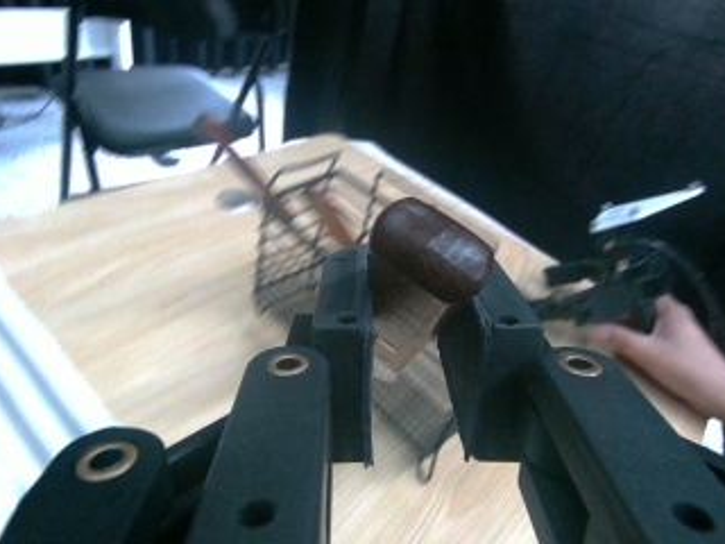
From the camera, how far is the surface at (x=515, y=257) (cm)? 60.4 centimetres.
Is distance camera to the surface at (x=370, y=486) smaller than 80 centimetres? yes
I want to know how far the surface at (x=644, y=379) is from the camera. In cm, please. Looks like 47.5 centimetres.
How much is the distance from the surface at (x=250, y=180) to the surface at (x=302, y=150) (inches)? About 15.2 inches, straight-line.
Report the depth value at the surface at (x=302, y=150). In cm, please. Its depth is about 70.9 centimetres.
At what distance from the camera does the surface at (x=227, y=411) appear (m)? The surface at (x=227, y=411) sits about 0.360 metres away.
